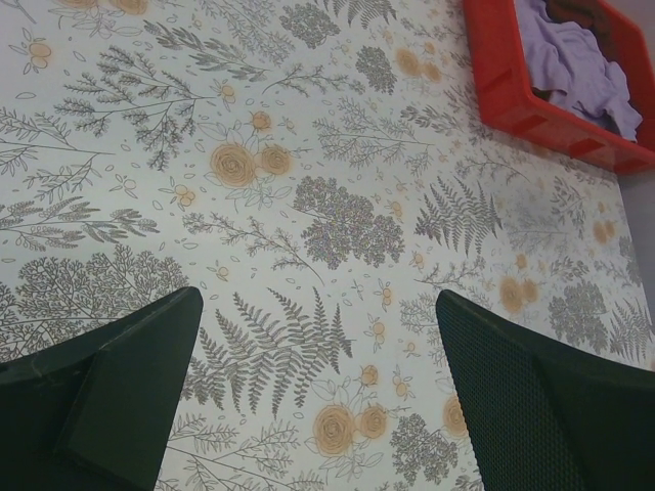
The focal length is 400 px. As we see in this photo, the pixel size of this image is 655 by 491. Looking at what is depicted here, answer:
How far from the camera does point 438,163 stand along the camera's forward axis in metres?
0.48

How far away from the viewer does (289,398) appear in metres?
0.32

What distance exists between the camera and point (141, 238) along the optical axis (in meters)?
0.29

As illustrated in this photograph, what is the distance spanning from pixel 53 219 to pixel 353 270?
242mm

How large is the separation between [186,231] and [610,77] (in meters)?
0.76

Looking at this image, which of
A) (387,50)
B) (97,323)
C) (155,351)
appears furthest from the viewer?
(387,50)

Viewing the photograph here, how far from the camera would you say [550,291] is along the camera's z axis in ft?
1.76

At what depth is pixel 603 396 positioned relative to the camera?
0.06m

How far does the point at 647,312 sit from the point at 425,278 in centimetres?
50.4

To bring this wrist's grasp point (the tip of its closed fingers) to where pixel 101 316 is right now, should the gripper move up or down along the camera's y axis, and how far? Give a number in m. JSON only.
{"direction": "down", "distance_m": 0.027}

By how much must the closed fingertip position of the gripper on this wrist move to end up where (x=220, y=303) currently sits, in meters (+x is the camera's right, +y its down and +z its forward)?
(-0.075, 0.023, 0.159)

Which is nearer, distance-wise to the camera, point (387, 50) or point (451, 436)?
point (451, 436)

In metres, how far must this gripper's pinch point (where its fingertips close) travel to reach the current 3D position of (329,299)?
0.21

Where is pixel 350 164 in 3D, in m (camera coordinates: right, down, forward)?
(0.032, -0.086, 0.408)

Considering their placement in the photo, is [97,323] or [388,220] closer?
[97,323]

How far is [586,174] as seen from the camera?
671mm

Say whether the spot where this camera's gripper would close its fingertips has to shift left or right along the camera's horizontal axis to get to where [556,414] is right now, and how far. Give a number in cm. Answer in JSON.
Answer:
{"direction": "right", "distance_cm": 4.5}

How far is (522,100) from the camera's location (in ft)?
1.58

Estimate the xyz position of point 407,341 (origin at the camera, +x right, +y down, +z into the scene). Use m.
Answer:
(0.086, 0.090, 0.392)

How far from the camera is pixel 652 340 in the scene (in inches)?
25.65

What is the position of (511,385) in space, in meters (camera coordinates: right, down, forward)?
(0.044, 0.031, 0.091)

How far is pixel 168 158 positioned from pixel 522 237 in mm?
449

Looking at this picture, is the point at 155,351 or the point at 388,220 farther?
the point at 388,220

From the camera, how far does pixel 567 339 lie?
1.740 ft

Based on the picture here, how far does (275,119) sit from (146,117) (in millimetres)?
114

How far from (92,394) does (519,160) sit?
616mm

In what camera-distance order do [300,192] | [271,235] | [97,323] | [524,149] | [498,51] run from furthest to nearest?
1. [524,149]
2. [498,51]
3. [300,192]
4. [271,235]
5. [97,323]
